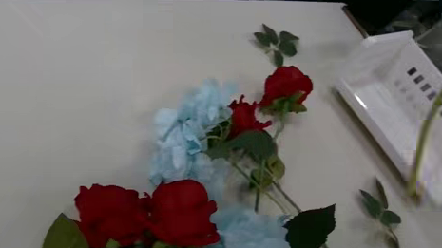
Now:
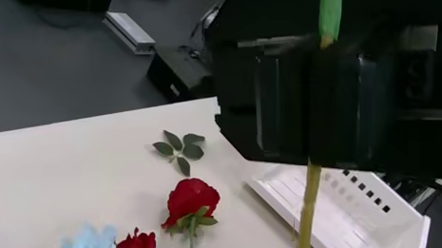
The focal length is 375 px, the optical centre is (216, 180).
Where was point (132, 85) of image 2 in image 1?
out of view
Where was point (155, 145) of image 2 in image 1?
[255, 35]
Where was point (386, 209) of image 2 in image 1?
out of view
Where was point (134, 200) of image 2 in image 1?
[234, 79]
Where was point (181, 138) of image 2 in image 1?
[277, 33]
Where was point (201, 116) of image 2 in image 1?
[297, 17]
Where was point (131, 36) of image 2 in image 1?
out of view
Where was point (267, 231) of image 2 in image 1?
[346, 132]
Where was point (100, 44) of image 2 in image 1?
out of view
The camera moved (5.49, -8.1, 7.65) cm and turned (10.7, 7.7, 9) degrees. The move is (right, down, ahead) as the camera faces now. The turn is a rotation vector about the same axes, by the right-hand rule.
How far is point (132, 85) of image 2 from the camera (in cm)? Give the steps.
In image 1: out of view, so can't triangulate
Depth by eye ≈ 232.4 cm
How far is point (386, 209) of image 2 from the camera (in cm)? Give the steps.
In image 1: out of view, so can't triangulate
Depth by eye ≈ 87.4 cm
